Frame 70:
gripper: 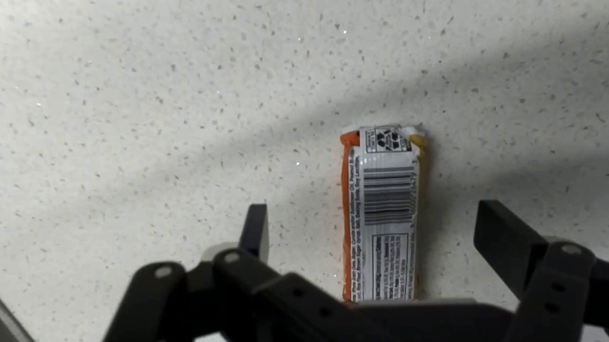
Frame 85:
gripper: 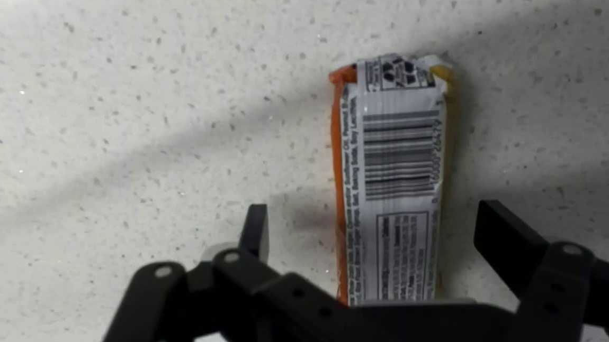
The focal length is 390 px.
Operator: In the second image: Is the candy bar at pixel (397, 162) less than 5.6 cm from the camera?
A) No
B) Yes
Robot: A) No
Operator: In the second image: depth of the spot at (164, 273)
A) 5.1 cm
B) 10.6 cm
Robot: B) 10.6 cm
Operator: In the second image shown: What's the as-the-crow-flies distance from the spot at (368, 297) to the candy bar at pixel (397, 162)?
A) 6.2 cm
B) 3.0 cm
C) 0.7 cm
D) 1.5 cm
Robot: A) 6.2 cm
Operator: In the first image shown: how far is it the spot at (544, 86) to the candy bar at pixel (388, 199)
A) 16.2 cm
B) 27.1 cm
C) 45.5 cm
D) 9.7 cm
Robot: D) 9.7 cm
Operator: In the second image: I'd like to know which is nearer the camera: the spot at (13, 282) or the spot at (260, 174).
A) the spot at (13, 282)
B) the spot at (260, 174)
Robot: B) the spot at (260, 174)
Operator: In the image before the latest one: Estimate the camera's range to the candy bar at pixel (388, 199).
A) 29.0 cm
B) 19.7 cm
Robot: B) 19.7 cm
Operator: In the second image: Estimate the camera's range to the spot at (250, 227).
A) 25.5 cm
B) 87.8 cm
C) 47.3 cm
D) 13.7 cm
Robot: D) 13.7 cm
